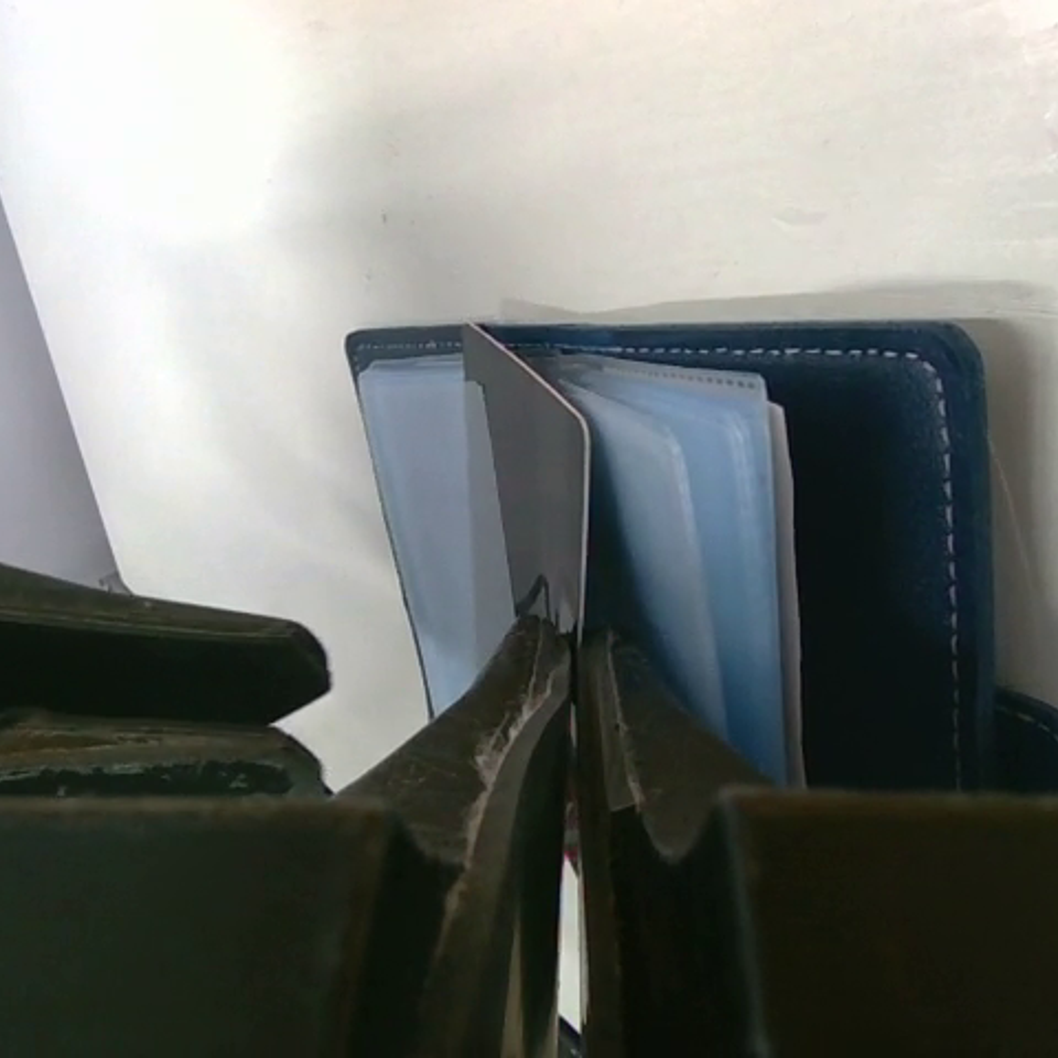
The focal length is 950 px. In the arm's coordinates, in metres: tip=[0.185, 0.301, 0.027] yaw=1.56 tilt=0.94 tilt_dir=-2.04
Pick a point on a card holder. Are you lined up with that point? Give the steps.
Card holder: pixel (876, 384)
Going straight down, the gripper lands at: (674, 595)
Error right in the picture ~ 0.038 m
Error up in the picture ~ 0.051 m
Picture right, in the arm's axes = (cos(yaw), sin(yaw)) = (cos(1.56), sin(1.56)) = (0.011, 1.000)
Picture up, in the arm's axes = (-sin(yaw), cos(yaw)) = (-1.000, 0.011)
Move = error right * picture right + error up * picture up = 0.038 * (0.011, 1.000) + 0.051 * (-1.000, 0.011) = (-0.051, 0.039) m
Target = tip + move = (0.185, 0.301) + (-0.051, 0.039) = (0.134, 0.340) m
Distance to move = sqrt((-0.051)**2 + 0.039**2) = 0.064 m
Lined up (within 0.02 m)? 0.064 >= 0.02, so no
